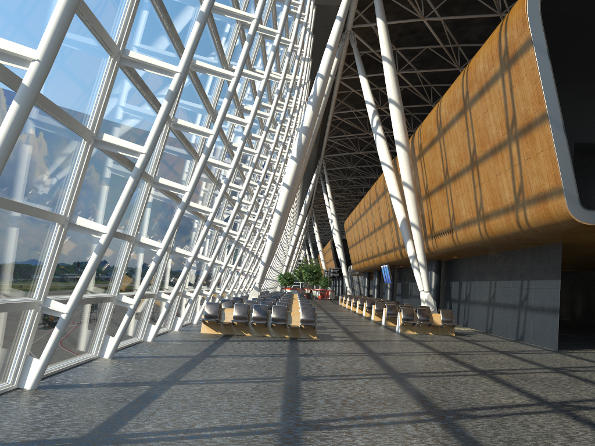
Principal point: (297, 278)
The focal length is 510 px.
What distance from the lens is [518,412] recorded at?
651cm

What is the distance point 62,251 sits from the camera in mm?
6805

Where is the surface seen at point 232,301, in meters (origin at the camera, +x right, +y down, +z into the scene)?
(-2.22, 0.77, 17.55)

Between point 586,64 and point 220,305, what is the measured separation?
1278 centimetres

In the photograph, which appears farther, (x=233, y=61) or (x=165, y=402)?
(x=233, y=61)

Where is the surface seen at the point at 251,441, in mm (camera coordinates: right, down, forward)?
(-432, 1527, 4795)

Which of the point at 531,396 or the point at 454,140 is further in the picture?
the point at 454,140

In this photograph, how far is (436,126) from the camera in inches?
704

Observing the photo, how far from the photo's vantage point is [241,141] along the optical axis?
39.1 feet

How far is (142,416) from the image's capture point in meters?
5.49

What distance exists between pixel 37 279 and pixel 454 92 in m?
13.5

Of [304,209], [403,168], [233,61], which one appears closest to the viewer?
[233,61]

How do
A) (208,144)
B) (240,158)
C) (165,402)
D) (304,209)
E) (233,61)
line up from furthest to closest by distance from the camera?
(304,209), (240,158), (233,61), (208,144), (165,402)

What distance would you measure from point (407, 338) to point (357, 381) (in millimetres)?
7884

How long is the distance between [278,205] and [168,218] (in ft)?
34.5

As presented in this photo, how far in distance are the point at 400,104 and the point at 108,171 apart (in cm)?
1574

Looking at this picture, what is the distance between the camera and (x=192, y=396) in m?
6.54

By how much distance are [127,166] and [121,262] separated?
6.16 ft

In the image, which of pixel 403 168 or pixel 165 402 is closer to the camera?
pixel 165 402

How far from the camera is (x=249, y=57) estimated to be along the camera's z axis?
13923 mm

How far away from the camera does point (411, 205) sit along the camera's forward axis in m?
21.3

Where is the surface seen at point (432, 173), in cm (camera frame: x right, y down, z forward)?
(509, -399, 1939)

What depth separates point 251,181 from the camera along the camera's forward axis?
20.1 metres
